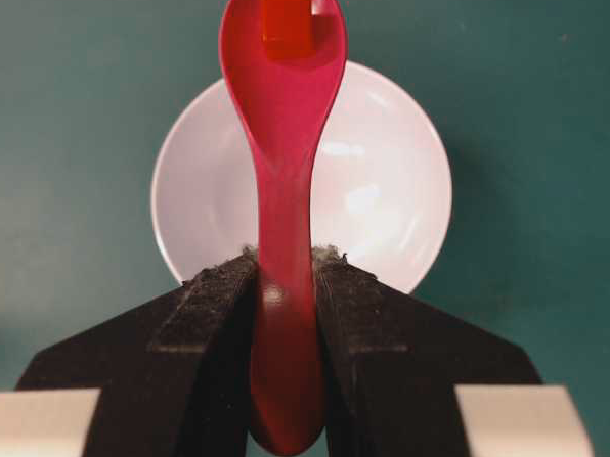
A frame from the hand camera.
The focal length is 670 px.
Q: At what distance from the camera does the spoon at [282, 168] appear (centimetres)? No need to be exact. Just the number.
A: 16
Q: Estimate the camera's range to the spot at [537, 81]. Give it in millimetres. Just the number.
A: 414
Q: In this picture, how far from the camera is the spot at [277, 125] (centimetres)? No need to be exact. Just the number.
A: 16
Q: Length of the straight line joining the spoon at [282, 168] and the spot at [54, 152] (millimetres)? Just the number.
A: 313
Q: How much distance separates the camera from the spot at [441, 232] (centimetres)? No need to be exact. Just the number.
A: 33
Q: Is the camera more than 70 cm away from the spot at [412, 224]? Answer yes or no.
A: no
